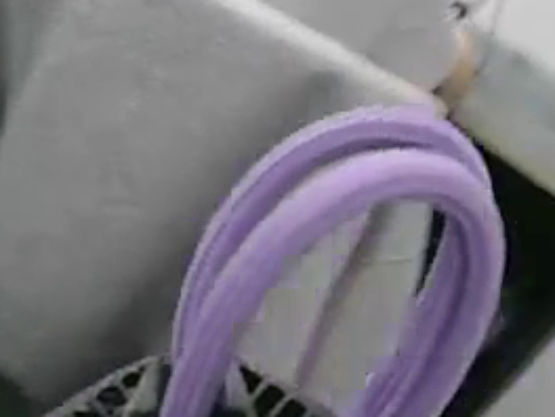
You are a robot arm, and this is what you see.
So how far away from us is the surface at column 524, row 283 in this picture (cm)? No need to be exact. 169 centimetres
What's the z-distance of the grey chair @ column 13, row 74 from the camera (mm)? 616 millimetres
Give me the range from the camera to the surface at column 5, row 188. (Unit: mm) 604 millimetres
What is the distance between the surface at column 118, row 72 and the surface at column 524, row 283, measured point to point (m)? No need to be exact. 1.25 metres
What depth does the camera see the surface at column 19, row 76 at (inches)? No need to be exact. 24 inches
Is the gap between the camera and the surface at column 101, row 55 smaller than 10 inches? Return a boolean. false
